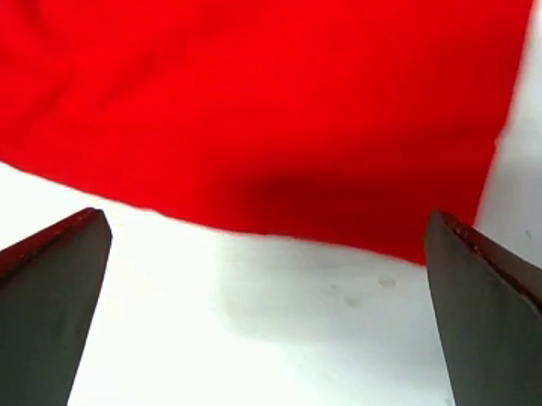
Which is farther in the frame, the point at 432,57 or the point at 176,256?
the point at 176,256

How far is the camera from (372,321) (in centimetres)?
22.0

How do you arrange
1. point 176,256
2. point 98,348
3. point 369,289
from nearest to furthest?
point 369,289 < point 176,256 < point 98,348

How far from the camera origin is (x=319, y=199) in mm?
206

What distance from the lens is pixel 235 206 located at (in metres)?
0.218

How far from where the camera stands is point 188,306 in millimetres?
245

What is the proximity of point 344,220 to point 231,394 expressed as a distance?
0.330 feet

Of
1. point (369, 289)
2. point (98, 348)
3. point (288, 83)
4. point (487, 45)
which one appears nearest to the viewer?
point (487, 45)

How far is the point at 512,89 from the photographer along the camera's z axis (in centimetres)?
17.0

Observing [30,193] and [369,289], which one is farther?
[30,193]

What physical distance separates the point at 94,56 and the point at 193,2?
1.77 inches

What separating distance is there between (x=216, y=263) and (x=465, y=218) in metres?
0.096

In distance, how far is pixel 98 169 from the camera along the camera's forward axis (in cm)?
23.1

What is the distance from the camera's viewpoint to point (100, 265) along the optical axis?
0.487 feet

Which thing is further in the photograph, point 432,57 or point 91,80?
point 91,80

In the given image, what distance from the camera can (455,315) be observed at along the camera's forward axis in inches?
5.00

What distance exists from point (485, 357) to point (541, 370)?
24 mm

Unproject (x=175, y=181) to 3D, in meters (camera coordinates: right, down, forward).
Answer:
(-0.036, -0.008, 0.222)

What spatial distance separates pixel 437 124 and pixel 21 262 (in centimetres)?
12.7

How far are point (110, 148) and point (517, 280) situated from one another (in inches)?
6.53

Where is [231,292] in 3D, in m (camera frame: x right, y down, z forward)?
(-0.016, 0.035, 0.235)

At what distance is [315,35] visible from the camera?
182mm

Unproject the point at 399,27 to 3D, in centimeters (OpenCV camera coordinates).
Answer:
(3.9, -5.3, 17.3)
